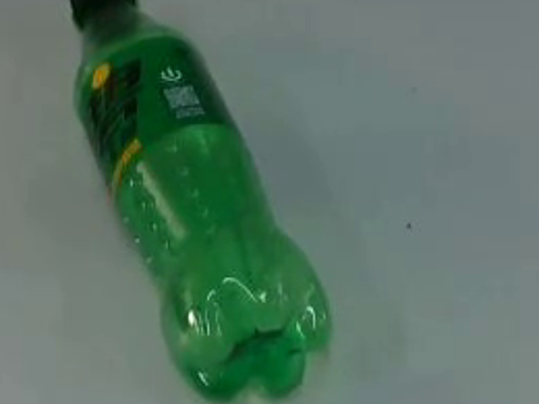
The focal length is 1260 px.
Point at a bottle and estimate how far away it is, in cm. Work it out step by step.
Location: (243, 295)
Edges: (120, 215), (248, 151)
Span in the image = sqrt((248 - 120)^2 + (215 - 151)^2) = 143 px
Real span: about 5.6 cm
Depth = focal length * real span / span in the image = 1260 * 5.6 / 143 = 49.3 cm
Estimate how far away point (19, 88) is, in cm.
59.8
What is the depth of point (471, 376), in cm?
47.3
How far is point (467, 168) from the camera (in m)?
0.545
